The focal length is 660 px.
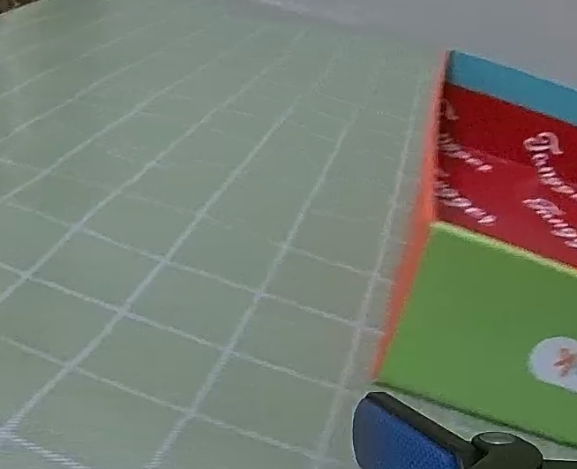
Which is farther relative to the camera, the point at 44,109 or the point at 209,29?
the point at 209,29

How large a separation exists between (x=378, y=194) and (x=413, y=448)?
200mm

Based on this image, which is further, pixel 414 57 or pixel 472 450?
pixel 414 57

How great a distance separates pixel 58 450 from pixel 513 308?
0.397 ft

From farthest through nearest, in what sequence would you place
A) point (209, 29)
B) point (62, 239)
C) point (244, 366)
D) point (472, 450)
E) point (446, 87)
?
point (209, 29)
point (446, 87)
point (62, 239)
point (244, 366)
point (472, 450)

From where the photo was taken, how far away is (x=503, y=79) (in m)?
0.358

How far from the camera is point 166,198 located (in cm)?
26.4

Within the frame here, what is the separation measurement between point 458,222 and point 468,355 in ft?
0.411

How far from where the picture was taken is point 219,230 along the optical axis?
25.1 cm

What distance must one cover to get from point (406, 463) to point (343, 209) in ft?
0.578

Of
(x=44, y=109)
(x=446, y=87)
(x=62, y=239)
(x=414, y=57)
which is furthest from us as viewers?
(x=414, y=57)

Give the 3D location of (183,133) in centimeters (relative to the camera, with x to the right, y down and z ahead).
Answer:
(-5.1, -5.0, 32.2)

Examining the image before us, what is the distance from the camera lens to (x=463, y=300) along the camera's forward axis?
0.172 metres

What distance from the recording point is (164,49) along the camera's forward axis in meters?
0.445

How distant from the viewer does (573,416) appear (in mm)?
179

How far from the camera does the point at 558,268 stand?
0.161m

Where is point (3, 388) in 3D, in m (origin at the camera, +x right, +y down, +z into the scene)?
(-0.073, 0.041, 0.156)

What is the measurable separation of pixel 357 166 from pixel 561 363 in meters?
0.177

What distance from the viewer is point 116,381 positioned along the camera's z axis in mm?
170

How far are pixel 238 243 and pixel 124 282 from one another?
0.051 meters

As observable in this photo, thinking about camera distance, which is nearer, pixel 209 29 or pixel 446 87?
pixel 446 87

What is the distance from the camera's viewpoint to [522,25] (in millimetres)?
545

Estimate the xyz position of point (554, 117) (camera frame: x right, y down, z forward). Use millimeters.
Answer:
(158, -66, 359)
